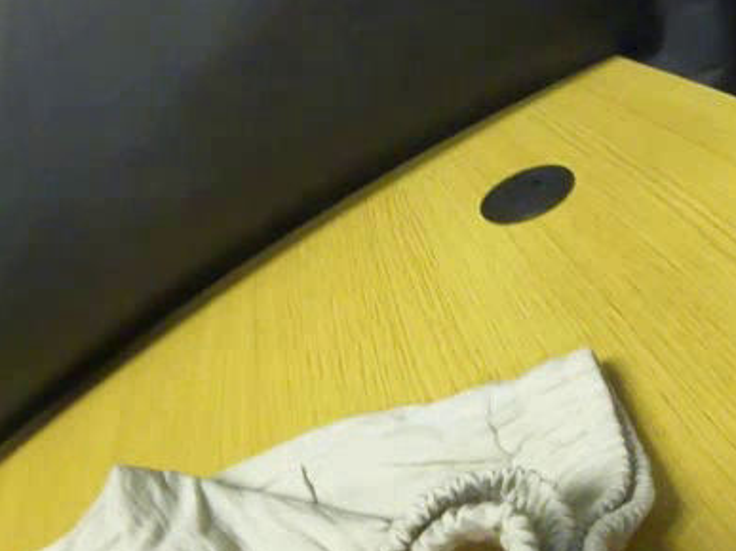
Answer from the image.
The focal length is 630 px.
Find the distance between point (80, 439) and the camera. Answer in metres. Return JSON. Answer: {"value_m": 0.395}
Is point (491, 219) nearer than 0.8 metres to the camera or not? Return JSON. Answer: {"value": true}
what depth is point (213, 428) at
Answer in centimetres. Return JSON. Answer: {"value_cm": 30.9}
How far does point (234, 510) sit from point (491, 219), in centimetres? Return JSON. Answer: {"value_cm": 20.2}
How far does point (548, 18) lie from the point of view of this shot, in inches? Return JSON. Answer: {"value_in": 14.4}
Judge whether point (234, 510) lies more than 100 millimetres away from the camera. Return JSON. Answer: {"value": true}
